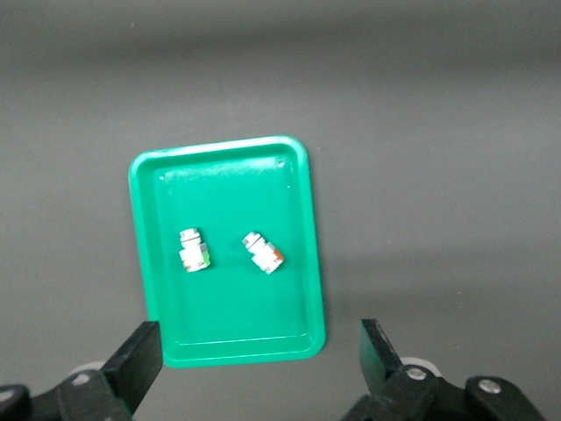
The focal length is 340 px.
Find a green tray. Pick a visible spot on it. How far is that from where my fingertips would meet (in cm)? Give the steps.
Where the fingertips would meet: at (261, 342), depth ≈ 16.4 cm
Green tray: at (224, 313), depth ≈ 53.6 cm
Ahead = object depth − fingertip depth = 53.6 − 16.4 = 37.2 cm
Right of the fingertips ≈ -8.2 cm
Down from the fingertips ≈ 9.4 cm
Straight-line distance = √(ahead² + right² + down²) = √(37.2² + (-8.2)² + 9.4²) = 39.2 cm
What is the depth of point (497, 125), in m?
0.490
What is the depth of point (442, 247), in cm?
50.9
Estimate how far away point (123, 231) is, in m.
0.536
